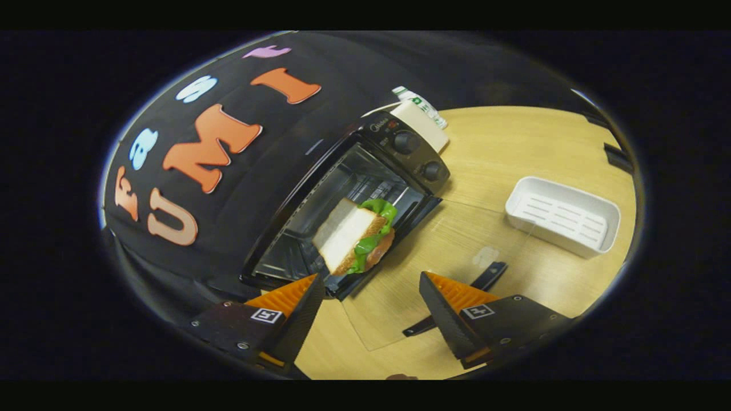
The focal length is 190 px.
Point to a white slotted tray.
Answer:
[562, 220]

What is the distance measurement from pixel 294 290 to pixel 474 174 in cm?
30.1

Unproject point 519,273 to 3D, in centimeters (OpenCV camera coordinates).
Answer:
(16.3, 7.5, 14.5)

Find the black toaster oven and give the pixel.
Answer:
[365, 165]

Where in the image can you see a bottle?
(420, 100)

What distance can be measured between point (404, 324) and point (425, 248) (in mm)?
133

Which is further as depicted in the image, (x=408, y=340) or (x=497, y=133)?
(x=497, y=133)

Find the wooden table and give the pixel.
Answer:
(514, 142)

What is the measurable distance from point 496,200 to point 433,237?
0.112 metres

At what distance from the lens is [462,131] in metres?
0.339

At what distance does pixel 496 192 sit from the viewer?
0.220 m

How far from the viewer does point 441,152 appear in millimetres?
357

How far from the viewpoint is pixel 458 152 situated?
0.319 metres

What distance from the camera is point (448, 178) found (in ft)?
0.961

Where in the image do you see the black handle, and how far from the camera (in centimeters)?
[485, 279], 16.7 centimeters

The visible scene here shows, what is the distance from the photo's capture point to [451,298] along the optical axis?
95 millimetres

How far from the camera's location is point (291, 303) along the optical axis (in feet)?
0.310

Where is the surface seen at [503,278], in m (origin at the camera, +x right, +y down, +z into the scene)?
(0.149, 0.084, 0.156)

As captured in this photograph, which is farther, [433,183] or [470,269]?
[433,183]

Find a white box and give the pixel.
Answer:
(425, 123)

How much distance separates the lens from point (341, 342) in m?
0.260
